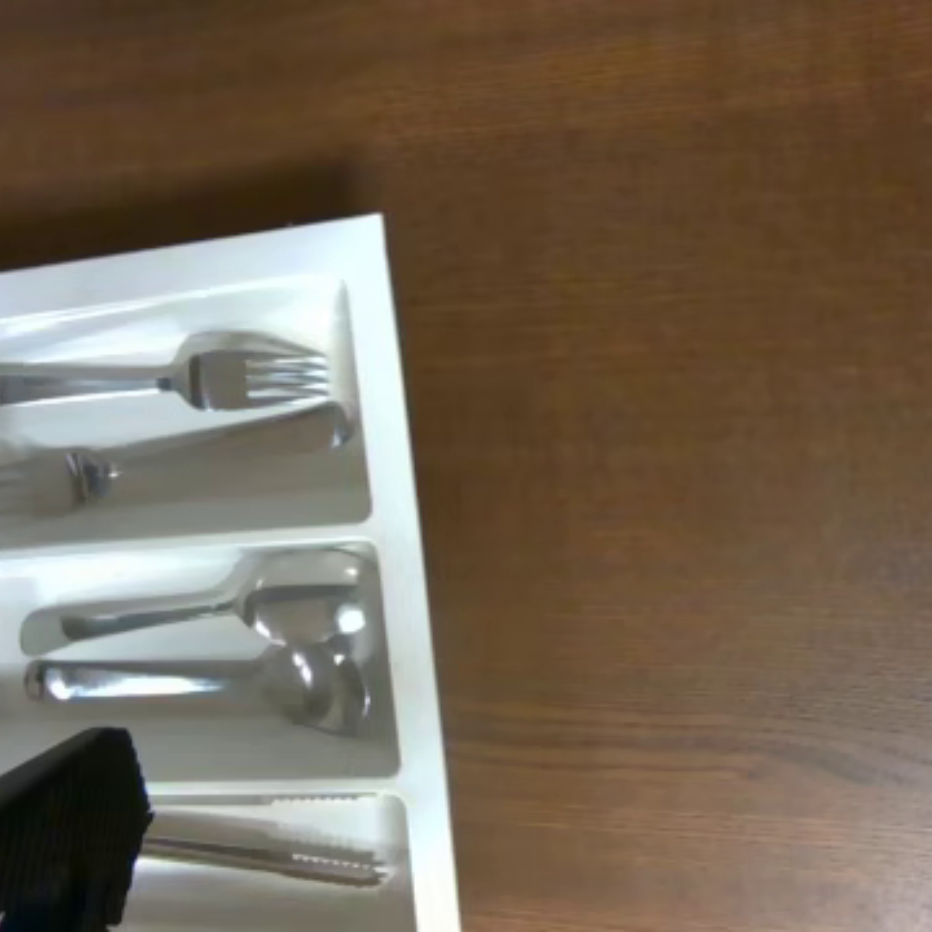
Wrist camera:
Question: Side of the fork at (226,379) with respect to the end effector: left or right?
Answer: For the fork at (226,379), it's left.

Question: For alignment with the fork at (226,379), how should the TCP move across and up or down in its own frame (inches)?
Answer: Shift 5.6 in to the left and 2.1 in down.

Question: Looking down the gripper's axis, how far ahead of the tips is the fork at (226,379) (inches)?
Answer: Approx. 11.4 in.

